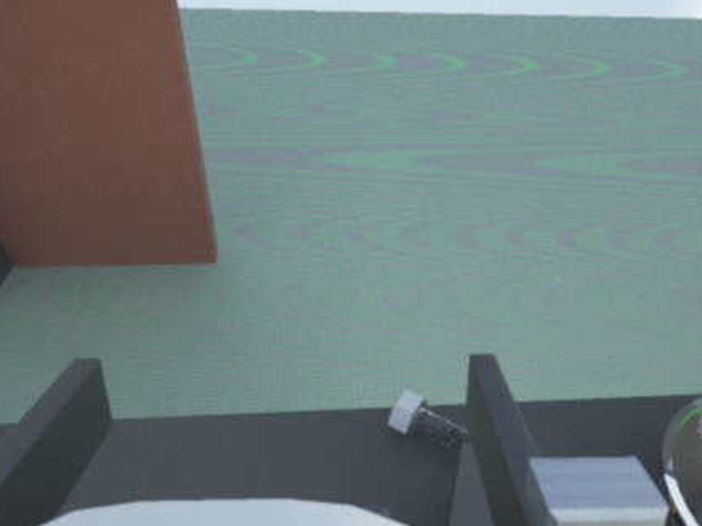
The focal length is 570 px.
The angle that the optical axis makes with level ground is 37°.
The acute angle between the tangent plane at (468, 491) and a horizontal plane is 0°.
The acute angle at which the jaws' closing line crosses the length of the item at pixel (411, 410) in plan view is 34°.
